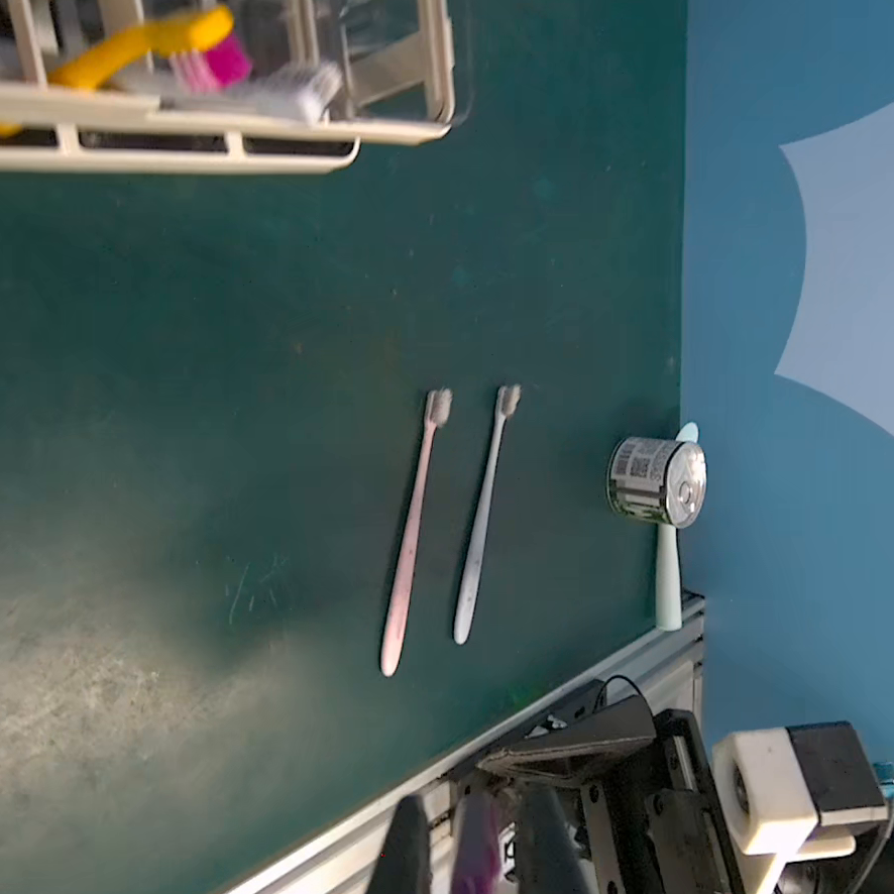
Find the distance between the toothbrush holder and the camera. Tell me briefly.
Maybe 297 mm.
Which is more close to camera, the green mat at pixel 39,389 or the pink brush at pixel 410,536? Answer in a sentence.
That would be the green mat.
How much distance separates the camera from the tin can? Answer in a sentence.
It's roughly 598 mm from the lens.
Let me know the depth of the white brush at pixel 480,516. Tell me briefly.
Estimated at 510 mm.
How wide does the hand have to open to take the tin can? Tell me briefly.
91 mm wide.
